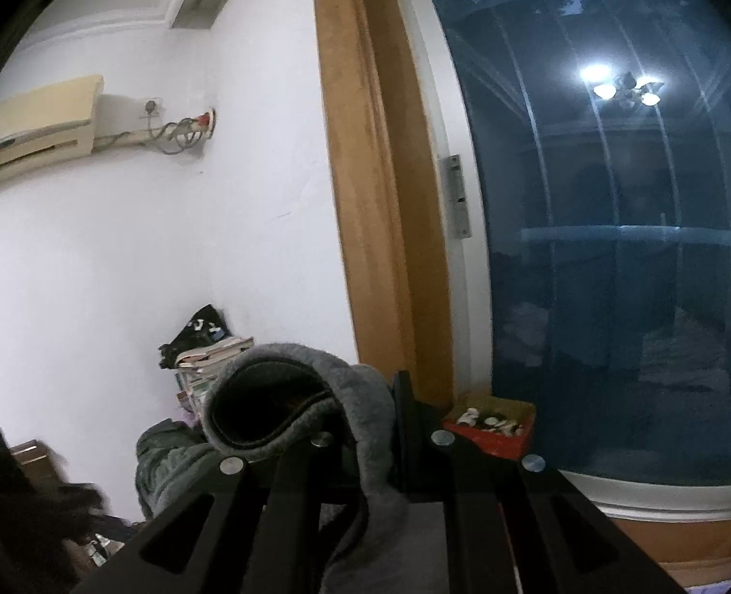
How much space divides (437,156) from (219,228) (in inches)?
26.40

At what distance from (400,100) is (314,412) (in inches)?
15.41

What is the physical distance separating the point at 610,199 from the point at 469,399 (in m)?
0.38

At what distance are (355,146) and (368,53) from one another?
0.14 meters

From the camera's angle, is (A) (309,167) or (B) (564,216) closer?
(B) (564,216)

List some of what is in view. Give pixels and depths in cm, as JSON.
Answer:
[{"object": "grey cloth", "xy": [367, 390], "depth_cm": 10.2}]

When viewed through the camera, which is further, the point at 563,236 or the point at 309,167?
the point at 309,167

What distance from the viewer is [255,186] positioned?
60.0 centimetres

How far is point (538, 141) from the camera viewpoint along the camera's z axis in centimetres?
32.1

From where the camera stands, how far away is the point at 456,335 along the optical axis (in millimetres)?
445

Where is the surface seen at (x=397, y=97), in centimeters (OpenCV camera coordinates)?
(4.1, -26.7, 33.2)

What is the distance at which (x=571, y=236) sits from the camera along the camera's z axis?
325 millimetres

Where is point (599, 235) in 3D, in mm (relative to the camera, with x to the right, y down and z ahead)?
(305, -83, 297)

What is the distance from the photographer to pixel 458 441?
0.253 ft

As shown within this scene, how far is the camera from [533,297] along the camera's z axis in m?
0.38

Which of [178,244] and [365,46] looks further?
[178,244]

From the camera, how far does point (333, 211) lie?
436mm

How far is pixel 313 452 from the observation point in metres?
0.08
